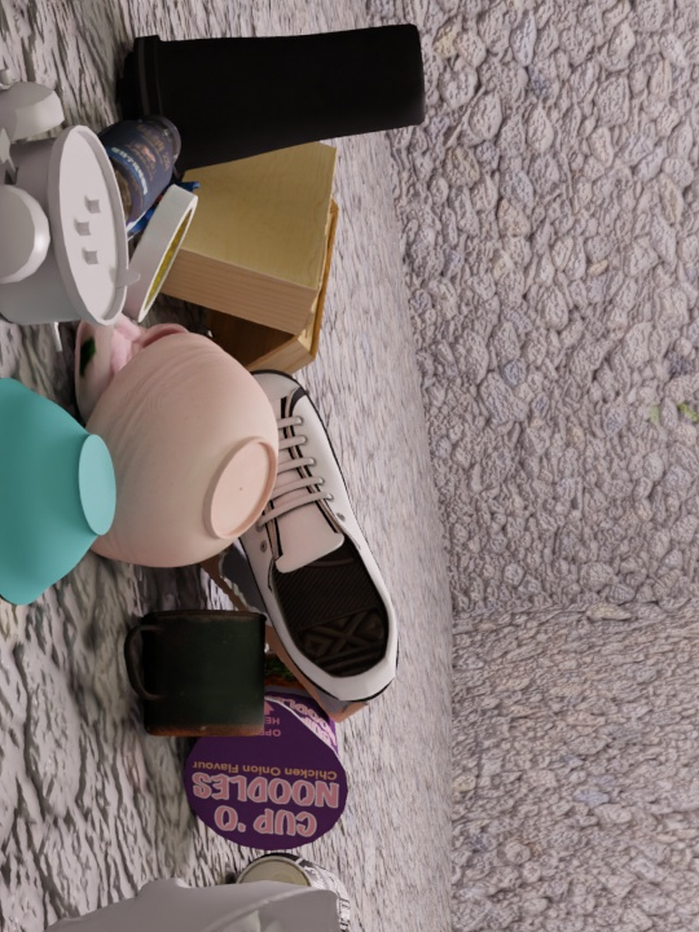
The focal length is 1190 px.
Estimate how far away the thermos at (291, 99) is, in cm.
89.1
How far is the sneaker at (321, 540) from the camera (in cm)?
80.8
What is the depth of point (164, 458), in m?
0.695
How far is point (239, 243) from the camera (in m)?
0.919
